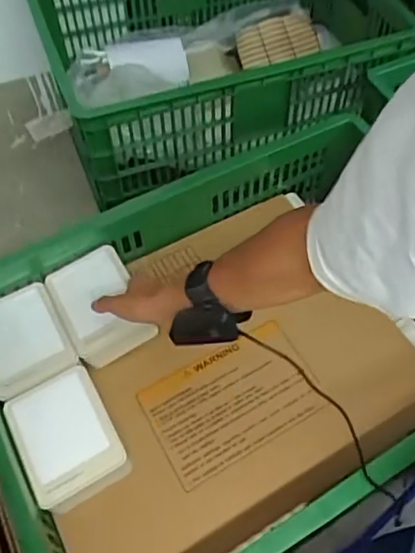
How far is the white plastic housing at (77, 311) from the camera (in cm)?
73.3
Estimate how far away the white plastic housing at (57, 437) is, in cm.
66.9
